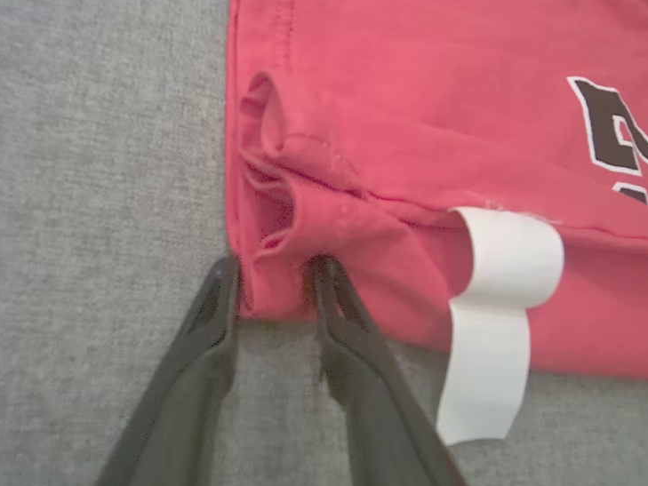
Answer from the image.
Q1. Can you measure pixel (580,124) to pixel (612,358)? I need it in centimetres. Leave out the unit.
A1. 9.3

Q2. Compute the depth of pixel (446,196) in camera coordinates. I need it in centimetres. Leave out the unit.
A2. 11.8

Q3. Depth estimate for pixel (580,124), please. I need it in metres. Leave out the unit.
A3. 0.179

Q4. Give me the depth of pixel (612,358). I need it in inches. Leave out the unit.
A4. 5.4

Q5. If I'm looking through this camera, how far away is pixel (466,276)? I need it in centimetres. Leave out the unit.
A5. 11.1

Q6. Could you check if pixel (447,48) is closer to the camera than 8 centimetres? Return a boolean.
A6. false

